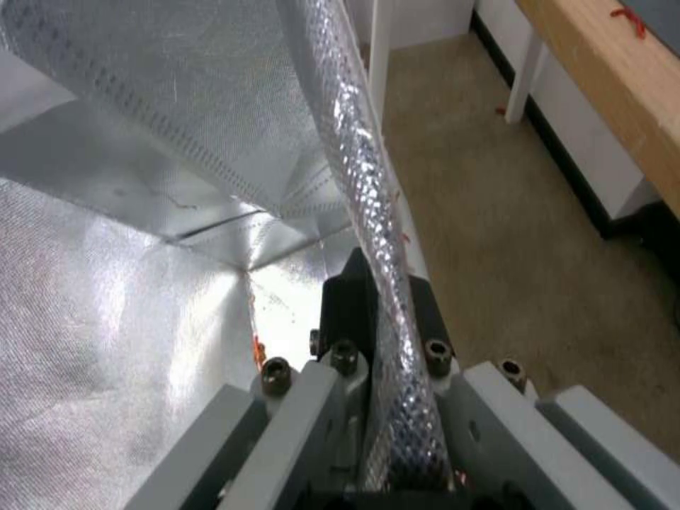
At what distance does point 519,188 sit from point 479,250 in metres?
0.235

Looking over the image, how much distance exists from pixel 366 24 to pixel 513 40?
0.566 m

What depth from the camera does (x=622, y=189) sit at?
0.901m

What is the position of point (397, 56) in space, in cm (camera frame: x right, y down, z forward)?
(24.4, -63.0, 142.0)

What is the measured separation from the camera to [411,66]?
138.5 cm

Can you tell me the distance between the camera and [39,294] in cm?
19.0

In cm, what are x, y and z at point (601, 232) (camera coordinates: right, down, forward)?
(76.1, -5.5, 97.6)

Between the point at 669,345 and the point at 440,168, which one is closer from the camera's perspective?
the point at 669,345

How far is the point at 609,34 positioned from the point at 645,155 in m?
0.068

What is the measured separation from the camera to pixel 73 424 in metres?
0.202

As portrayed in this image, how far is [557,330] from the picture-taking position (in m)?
0.867

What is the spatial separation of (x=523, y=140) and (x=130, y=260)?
124.4 cm

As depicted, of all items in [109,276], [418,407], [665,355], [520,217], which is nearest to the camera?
[418,407]

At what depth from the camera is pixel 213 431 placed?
0.074 m

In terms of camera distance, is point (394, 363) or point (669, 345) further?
point (669, 345)

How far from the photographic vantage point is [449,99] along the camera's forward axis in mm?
1278

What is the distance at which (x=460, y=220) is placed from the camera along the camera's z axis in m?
1.037

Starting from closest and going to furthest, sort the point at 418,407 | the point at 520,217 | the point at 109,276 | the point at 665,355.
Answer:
1. the point at 418,407
2. the point at 109,276
3. the point at 665,355
4. the point at 520,217

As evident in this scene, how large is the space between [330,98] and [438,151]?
114.4 cm

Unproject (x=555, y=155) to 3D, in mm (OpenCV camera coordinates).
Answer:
(710, -251, 1107)

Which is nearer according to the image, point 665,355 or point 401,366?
point 401,366

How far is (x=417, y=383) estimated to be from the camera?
0.088m

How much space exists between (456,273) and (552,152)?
19.79 inches
